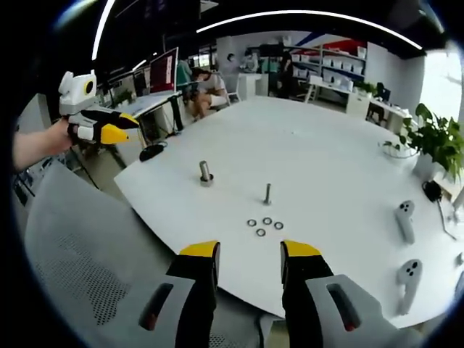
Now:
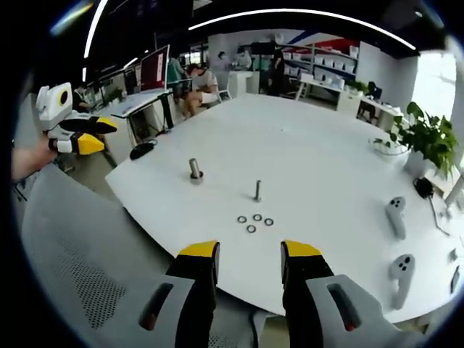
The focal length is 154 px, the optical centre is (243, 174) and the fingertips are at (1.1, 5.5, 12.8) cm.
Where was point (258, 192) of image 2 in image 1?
[268, 195]
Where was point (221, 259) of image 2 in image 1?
[222, 260]
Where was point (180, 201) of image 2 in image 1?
[190, 204]
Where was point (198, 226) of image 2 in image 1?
[207, 229]
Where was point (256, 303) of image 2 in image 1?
[261, 306]
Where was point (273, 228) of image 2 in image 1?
[283, 231]
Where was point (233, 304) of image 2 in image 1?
[239, 307]
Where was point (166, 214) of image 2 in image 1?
[175, 216]
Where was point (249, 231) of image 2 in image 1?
[259, 234]
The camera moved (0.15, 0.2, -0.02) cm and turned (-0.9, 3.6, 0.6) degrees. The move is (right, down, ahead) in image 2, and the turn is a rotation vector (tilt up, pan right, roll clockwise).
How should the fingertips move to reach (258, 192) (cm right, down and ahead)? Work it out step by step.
Same point in image 1: (268, 195)
Lens distortion: small
Corrected for the turn = (268, 195) rotated by (0.9, -3.6, -0.6) degrees = (258, 192)
Shift in x = 258 - 258 = 0 px, too small to triangulate
Depth by eye ≈ 32.1 cm
Right of the camera = (x - centre x) * depth / focal length = (258 - 243) * 32.1 / 154 = 3.1 cm
Down from the camera = (y - centre y) * depth / focal length = (192 - 174) * 32.1 / 154 = 3.8 cm
Offset = (right, down, depth) - fingertips = (3.1, 3.8, 32.1) - (1.1, 5.5, 12.8) = (2.0, -1.7, 19.3) cm
Between the fingers? no
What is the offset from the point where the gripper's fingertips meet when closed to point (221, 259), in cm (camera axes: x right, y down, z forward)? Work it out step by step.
Same point in image 1: (222, 260)
Lens distortion: too large to triangulate
Depth by eye ≈ 24.1 cm
Right of the camera ≈ -3.9 cm
Down from the camera ≈ 15.0 cm
Offset = (right, down, depth) - fingertips = (-3.9, 15.0, 24.1) - (1.1, 5.5, 12.8) = (-5.0, 9.5, 11.3) cm
Between the fingers? no
